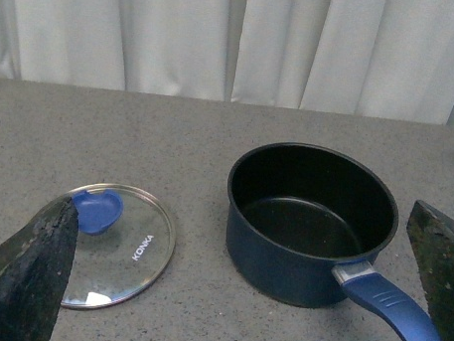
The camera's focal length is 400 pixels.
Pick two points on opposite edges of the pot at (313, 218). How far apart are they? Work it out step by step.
True size ≈ 14.2 cm
Edges: (325, 306), (382, 183)
Apparent size = √((382 − 325)² + (306 − 183)²) = 136 px
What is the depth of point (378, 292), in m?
0.31
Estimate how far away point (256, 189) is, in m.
0.48
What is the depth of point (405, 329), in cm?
27.6
